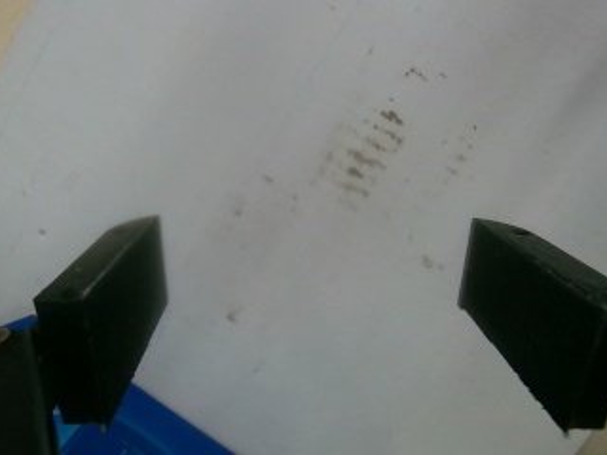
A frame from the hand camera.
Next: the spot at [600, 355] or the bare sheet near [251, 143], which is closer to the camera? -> the spot at [600, 355]
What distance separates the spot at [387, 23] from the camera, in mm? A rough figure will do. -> 284 millimeters
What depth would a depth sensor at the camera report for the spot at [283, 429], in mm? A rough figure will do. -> 303 millimeters
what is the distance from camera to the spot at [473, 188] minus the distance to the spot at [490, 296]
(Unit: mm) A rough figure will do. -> 194 millimeters
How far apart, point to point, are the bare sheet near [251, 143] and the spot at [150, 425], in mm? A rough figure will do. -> 207 millimeters
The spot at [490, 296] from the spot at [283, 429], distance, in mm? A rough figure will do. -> 252 millimeters
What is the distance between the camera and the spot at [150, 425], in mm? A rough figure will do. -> 272 millimeters
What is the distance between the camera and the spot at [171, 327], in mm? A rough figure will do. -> 298 millimeters
